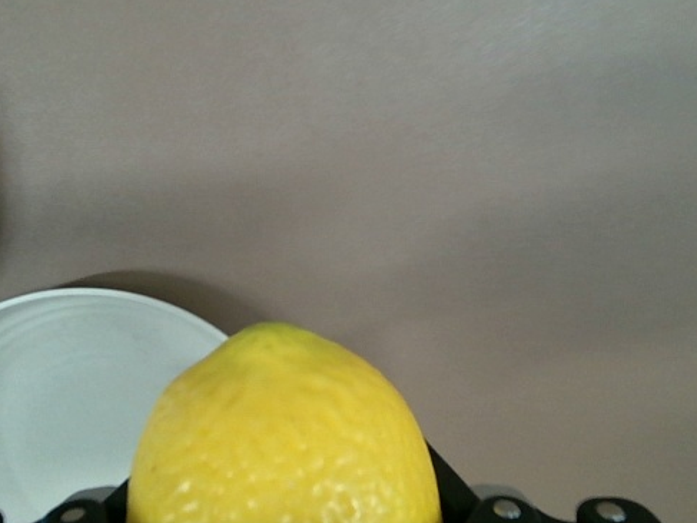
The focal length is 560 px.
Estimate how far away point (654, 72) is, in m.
0.256
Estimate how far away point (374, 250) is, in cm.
26.6
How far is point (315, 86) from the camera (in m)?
0.247
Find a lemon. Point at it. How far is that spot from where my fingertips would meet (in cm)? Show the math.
Where the fingertips would meet: pixel (301, 442), depth ≈ 16.4 cm
Lemon: pixel (282, 467), depth ≈ 10.9 cm
Ahead = object depth - fingertip depth = 10.9 - 16.4 = -5.5 cm
Right of the fingertips ≈ 0.0 cm
Down from the fingertips ≈ -1.5 cm
Distance = √(ahead² + right² + down²) = √((-5.5)² + 0.0² + (-1.5)²) = 5.7 cm
